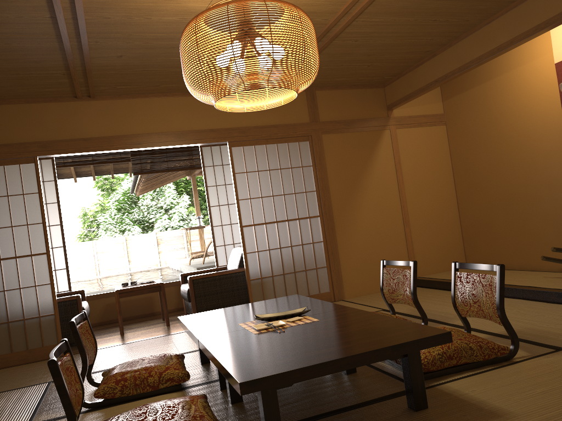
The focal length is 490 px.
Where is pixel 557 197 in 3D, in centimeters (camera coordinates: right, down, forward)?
(274, -23, 482)

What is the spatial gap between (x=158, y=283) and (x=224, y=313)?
2.16 metres

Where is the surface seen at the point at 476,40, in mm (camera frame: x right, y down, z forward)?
(1789, -1647, 4462)

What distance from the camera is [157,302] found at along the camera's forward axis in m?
6.59

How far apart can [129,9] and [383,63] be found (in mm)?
2855

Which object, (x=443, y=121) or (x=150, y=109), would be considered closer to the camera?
(x=150, y=109)

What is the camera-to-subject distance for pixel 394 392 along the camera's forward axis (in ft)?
8.24

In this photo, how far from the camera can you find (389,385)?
8.61 feet

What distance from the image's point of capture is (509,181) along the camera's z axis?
538 centimetres

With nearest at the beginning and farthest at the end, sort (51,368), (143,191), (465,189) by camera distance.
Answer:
(51,368), (465,189), (143,191)

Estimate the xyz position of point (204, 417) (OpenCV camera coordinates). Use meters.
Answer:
(-0.34, 0.87, 2.15)

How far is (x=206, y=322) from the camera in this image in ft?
11.0

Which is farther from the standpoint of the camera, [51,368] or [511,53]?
[511,53]

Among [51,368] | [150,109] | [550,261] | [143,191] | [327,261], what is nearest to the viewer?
[51,368]

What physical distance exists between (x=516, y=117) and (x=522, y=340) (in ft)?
9.65

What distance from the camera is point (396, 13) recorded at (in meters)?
3.90

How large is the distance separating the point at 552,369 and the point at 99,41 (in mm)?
3665

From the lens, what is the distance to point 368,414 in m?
2.28

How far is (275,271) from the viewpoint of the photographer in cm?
870

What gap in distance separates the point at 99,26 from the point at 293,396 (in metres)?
2.78

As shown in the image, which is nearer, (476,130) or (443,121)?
(476,130)

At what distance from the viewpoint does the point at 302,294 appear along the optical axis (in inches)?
354

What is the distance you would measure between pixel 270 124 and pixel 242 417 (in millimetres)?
3657
